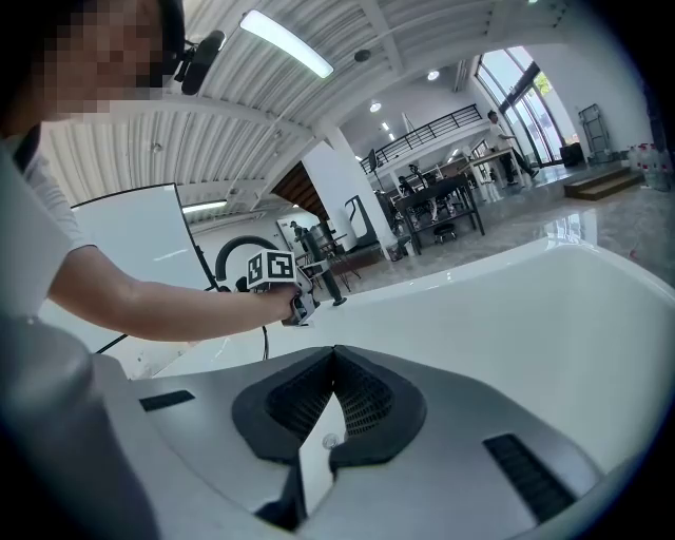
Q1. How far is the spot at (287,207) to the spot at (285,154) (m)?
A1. 2.12 m.

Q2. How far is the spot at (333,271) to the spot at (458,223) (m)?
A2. 2.56 m.

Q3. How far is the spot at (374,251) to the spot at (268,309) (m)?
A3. 2.78 m.

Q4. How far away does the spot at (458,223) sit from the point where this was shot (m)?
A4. 2.14 m.

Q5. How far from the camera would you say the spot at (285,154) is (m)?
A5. 2.93 m.

